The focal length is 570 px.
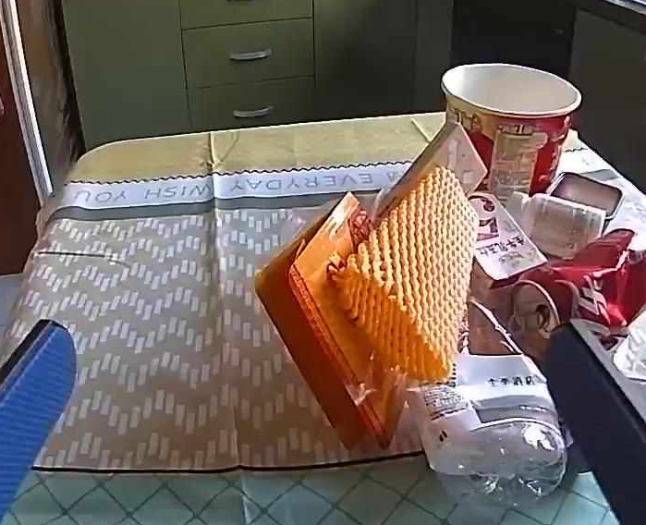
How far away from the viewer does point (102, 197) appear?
53.9cm

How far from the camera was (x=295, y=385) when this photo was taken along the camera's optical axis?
0.355 meters

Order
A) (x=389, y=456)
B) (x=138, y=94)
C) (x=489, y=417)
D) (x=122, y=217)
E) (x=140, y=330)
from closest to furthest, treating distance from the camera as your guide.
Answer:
(x=489, y=417) → (x=389, y=456) → (x=140, y=330) → (x=122, y=217) → (x=138, y=94)

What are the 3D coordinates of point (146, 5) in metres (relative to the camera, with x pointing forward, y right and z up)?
(1.694, -0.595, 0.845)

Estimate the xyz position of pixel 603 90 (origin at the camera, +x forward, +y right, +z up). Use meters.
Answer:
(1.143, 0.645, 0.371)

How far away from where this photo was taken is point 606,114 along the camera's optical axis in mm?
1151

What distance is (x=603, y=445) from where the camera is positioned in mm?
83

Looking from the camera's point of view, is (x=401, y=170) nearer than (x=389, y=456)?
No

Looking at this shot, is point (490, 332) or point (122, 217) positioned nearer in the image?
point (490, 332)

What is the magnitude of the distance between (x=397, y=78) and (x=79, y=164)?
1.735 metres

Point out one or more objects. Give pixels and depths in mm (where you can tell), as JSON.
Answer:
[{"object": "crushed red can", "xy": [591, 284], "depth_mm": 334}, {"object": "table", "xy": [166, 376], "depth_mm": 360}, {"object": "red paper tub", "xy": [512, 122], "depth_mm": 445}, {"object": "orange packet", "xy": [387, 293], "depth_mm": 281}, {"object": "clear plastic bottle", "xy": [498, 432]}, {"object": "small white bottle", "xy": [563, 219], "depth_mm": 429}]

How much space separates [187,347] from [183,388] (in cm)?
3.8

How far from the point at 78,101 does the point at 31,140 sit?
1.973 ft

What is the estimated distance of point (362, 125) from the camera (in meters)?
0.672

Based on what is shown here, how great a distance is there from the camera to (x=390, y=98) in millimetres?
2166

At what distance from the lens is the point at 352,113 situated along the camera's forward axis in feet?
7.088

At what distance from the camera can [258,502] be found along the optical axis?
0.286m

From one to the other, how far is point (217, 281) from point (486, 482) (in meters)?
0.258
